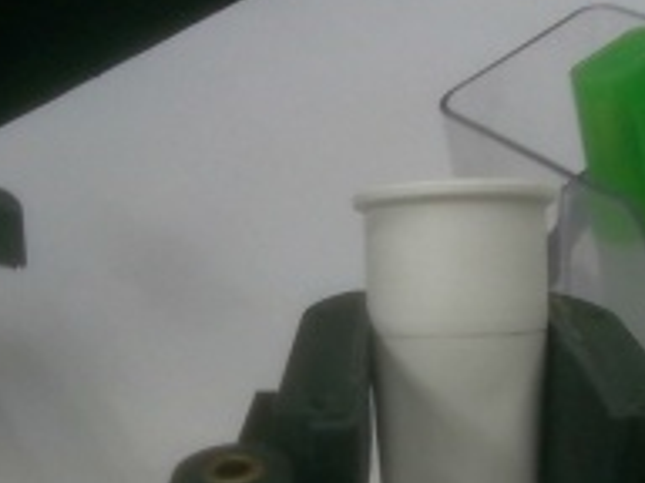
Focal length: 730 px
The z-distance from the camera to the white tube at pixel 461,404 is 3 inches.
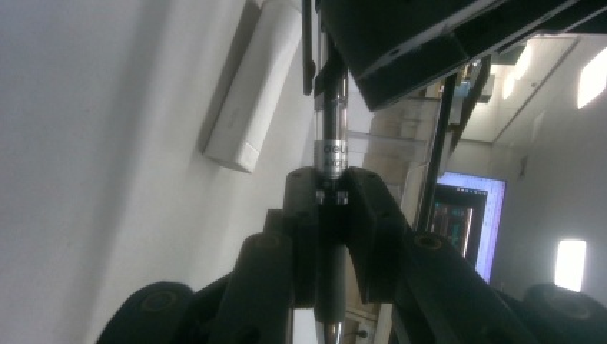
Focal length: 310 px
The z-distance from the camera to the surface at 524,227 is 106 inches.
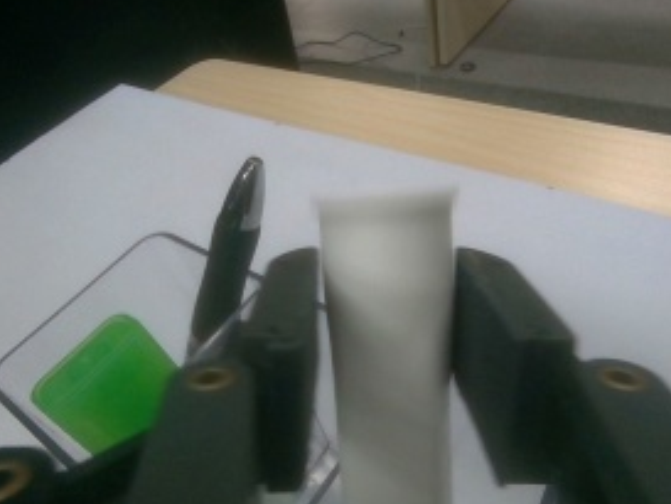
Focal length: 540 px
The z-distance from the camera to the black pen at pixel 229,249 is 5 inches.
